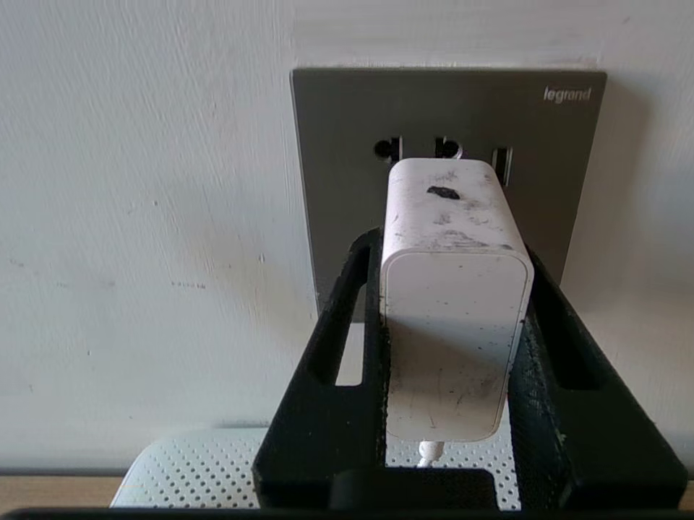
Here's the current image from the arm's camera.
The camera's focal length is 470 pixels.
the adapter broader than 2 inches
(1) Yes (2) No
(2)

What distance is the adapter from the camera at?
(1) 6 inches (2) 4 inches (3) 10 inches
(2)

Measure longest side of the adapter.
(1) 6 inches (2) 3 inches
(2)

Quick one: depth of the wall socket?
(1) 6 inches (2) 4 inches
(1)

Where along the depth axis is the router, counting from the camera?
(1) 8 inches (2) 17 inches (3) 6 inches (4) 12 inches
(1)

